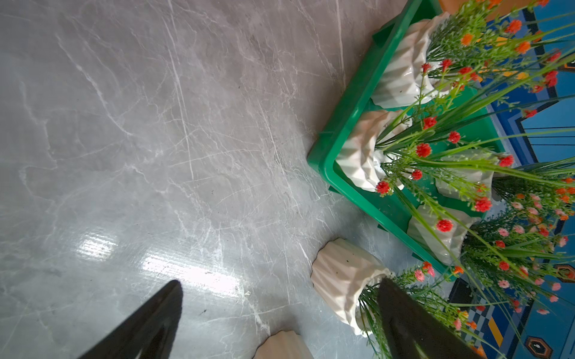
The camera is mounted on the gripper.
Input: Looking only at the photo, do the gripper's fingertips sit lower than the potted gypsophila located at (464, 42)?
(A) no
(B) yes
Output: (B) yes
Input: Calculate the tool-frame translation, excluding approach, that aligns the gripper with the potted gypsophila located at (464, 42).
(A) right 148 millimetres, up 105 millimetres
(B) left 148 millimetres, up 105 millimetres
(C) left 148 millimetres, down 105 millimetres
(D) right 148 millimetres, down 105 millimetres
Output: (A) right 148 millimetres, up 105 millimetres
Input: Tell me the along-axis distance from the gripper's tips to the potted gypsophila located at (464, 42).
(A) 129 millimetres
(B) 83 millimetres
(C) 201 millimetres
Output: (A) 129 millimetres
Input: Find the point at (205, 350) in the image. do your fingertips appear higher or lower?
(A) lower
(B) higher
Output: (B) higher
